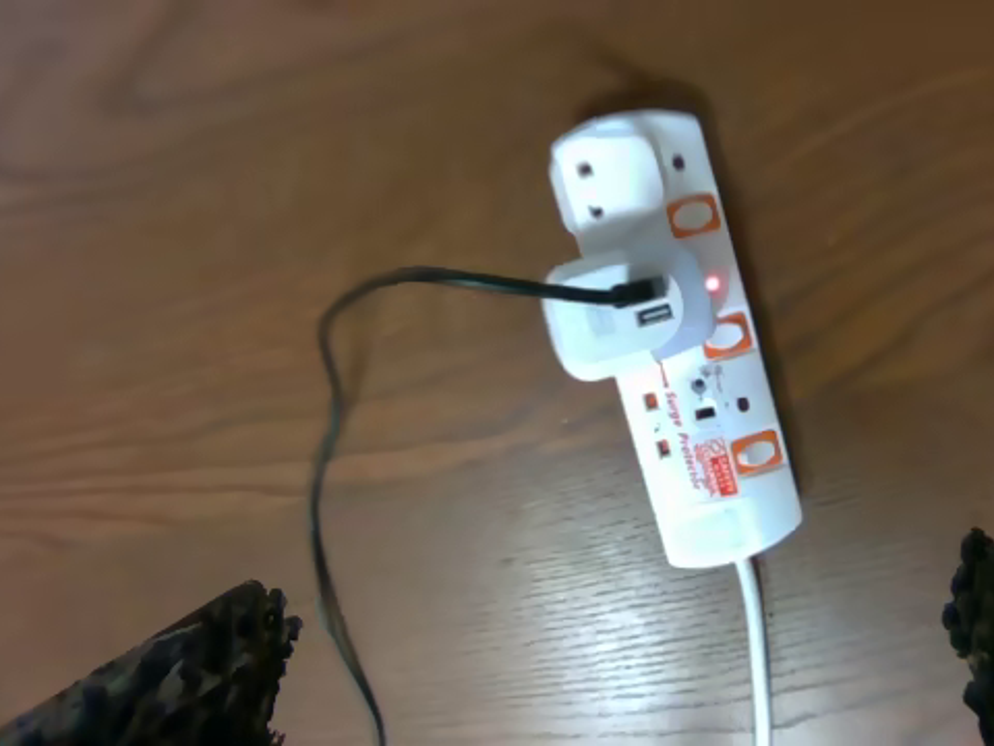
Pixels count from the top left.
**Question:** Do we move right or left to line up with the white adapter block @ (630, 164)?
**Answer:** right

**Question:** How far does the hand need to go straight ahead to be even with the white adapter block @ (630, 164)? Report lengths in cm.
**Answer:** roughly 22.8 cm

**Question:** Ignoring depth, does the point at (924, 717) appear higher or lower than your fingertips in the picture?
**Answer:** lower

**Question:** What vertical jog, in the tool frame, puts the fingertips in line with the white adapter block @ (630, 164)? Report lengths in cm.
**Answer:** 3.1 cm up

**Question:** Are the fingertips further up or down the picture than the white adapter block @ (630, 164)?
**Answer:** down

